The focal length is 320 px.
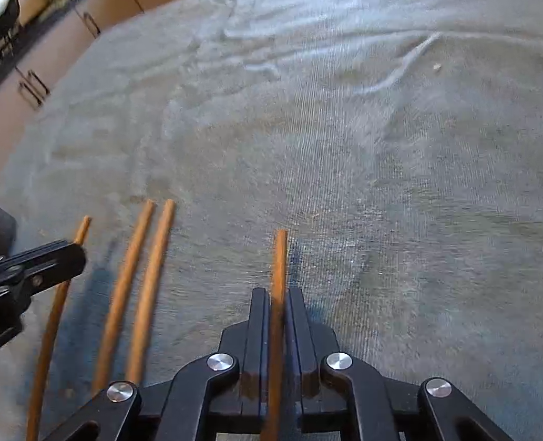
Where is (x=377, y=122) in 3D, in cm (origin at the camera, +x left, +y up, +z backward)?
(-6.1, 5.6, -17.2)

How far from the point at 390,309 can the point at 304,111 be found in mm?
129

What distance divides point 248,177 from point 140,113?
0.474 ft

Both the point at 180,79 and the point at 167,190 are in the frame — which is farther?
the point at 180,79

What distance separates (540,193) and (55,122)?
47.1 centimetres

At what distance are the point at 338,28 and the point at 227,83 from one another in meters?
0.104

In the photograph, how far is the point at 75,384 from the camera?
149 mm

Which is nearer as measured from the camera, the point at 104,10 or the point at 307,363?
the point at 307,363

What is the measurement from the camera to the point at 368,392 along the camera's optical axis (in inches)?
2.69

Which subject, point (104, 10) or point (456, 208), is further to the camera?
point (104, 10)

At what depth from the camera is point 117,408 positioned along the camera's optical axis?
0.199 feet

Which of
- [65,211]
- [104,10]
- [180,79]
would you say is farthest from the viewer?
[104,10]

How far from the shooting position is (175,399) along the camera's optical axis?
2.63 inches

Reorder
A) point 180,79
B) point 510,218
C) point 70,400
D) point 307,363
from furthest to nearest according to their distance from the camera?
point 180,79 → point 70,400 → point 510,218 → point 307,363

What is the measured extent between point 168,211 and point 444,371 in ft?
0.546

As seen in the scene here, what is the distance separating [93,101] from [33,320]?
0.809ft

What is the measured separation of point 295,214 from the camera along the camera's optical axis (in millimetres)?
161

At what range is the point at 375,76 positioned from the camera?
0.191 meters

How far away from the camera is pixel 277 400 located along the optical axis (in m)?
0.116

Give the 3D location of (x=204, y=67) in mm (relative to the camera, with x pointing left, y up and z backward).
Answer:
(60, 137, -260)

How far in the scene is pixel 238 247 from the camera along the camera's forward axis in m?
0.162

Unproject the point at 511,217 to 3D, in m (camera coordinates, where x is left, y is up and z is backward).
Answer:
(-0.114, 0.001, -0.123)

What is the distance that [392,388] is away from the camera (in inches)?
2.86
